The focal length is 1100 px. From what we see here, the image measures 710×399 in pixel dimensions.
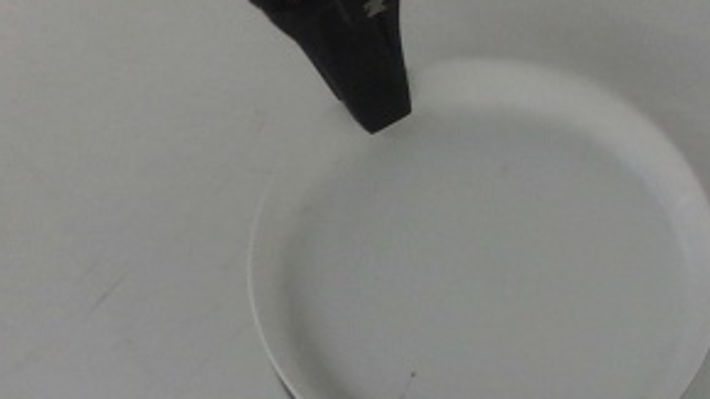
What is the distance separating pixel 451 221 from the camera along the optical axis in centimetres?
48.1

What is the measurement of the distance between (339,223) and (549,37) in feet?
0.50

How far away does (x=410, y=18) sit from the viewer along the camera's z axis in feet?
1.90

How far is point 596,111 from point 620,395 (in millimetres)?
145

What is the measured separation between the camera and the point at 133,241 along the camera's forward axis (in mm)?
511

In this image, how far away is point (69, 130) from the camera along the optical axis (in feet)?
1.86

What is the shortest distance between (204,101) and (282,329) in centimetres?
16.2

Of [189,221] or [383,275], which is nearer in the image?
[383,275]

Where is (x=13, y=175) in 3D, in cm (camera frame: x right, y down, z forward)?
(-16.5, -1.1, 55.1)

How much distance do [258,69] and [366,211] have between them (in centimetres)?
11.8

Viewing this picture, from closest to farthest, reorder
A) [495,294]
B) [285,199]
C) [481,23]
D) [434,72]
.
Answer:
[495,294]
[285,199]
[434,72]
[481,23]

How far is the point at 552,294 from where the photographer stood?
446 millimetres

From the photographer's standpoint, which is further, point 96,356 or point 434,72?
point 434,72

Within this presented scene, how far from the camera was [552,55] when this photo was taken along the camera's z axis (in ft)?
1.79

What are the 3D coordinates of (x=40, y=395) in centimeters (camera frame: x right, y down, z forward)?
(-13.0, 8.1, 46.3)

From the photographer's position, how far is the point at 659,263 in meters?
0.45

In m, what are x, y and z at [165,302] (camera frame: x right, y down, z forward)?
(-0.082, 0.045, 0.485)

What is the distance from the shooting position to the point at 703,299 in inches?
16.86

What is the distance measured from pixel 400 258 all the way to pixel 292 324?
0.06 metres

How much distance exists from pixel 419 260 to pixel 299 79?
0.457 ft

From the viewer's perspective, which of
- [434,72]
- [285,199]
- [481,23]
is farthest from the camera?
[481,23]

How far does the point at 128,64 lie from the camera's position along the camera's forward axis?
23.24 inches
